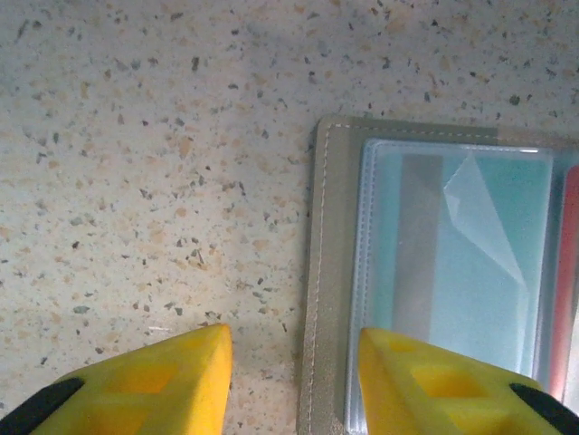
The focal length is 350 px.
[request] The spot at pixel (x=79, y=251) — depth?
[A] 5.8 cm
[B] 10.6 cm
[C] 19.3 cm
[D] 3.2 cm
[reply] B
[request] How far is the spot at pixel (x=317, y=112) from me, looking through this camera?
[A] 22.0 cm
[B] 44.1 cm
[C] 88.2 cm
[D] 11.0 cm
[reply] D
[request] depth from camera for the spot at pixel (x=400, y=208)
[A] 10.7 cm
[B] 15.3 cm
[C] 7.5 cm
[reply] A
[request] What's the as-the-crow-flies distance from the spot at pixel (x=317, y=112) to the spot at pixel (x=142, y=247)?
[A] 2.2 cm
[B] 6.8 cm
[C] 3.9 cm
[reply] B
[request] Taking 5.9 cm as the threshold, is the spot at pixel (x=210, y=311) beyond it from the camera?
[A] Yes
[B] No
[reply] A
